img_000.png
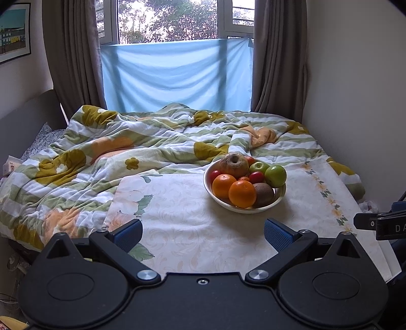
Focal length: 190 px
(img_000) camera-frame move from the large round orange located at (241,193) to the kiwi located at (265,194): 61 millimeters right, 6 millimeters down and 30 millimeters forward
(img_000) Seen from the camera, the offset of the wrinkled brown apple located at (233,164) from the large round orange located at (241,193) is 4 millimeters left, 62 millimeters up and 80 millimeters forward.
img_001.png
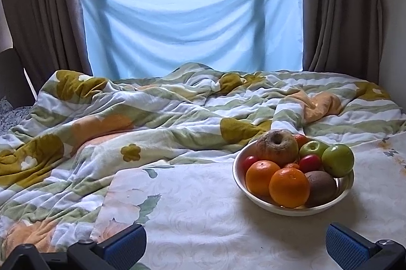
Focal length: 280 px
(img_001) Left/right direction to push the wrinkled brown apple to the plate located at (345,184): right.
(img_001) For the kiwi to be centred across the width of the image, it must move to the left.
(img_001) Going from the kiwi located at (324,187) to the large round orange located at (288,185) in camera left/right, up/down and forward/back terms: 60 millimeters left, 6 millimeters up and 29 millimeters back.
